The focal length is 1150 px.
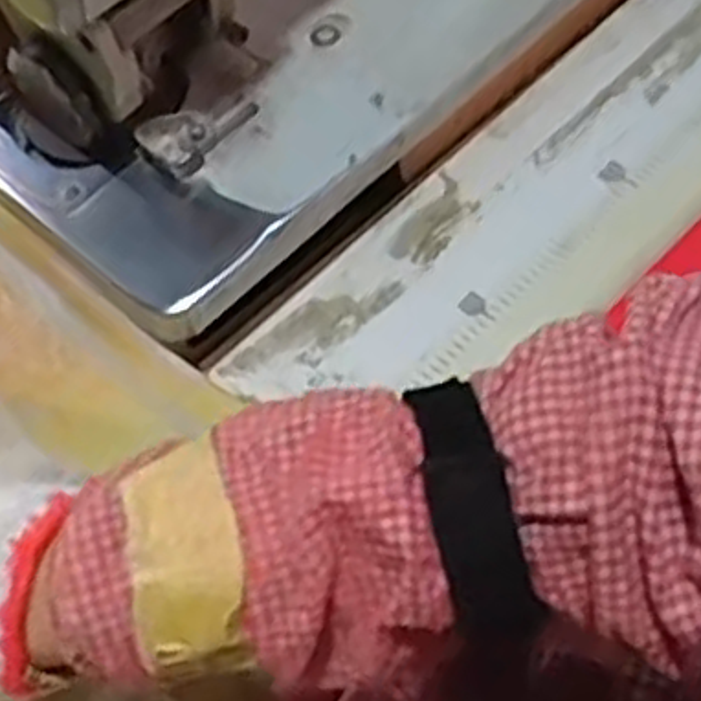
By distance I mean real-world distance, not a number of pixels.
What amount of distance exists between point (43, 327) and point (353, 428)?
0.690 ft

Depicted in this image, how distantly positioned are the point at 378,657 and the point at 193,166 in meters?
0.251

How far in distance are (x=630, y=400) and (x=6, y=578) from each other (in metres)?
0.176

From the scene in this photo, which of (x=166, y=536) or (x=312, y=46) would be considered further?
(x=312, y=46)

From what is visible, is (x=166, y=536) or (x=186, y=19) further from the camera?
(x=186, y=19)

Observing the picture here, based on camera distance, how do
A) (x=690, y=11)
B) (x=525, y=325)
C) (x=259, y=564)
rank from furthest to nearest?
(x=690, y=11) → (x=525, y=325) → (x=259, y=564)

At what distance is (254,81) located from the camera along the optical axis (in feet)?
1.721

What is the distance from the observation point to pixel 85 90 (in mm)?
489

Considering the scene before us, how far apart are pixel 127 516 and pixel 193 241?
18.7 centimetres

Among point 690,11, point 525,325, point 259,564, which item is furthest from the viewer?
point 690,11

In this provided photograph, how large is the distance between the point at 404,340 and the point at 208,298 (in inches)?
3.40

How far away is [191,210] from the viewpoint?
0.493 metres

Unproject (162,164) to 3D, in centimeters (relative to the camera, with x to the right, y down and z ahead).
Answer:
(-8.1, -8.1, 50.2)

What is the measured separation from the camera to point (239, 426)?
13.41 inches

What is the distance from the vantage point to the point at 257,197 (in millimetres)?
482

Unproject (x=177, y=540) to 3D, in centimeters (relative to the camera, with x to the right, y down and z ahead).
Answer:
(-4.6, 5.0, 32.1)

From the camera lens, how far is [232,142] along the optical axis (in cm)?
50.5

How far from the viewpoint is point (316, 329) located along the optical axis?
50.8cm

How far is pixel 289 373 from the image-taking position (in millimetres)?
499

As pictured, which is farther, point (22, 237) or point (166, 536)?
point (22, 237)

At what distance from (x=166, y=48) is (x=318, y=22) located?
0.244ft

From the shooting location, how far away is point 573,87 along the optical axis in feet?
1.862

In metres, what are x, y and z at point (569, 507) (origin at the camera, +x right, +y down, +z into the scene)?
(0.056, 0.040, 0.295)
